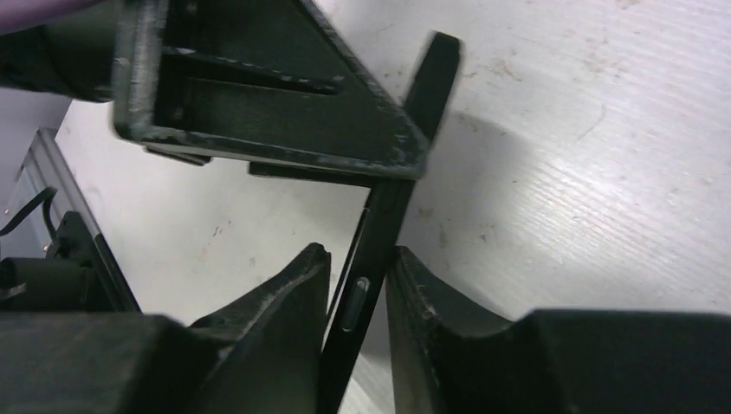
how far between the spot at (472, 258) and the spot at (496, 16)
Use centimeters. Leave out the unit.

13

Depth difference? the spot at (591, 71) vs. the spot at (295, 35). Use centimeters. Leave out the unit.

6

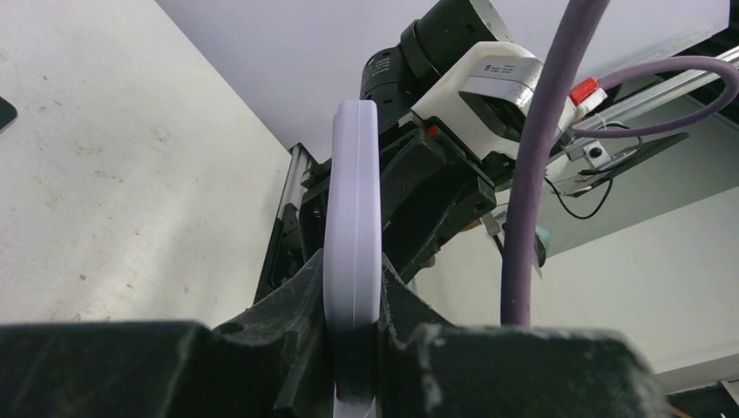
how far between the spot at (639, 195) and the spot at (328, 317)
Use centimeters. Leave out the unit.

320

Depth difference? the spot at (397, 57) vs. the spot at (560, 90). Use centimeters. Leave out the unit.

18

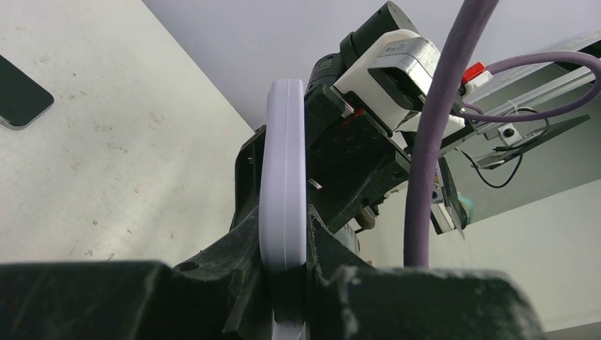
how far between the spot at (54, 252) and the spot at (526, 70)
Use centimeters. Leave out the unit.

108

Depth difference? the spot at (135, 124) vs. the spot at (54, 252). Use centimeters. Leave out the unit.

17

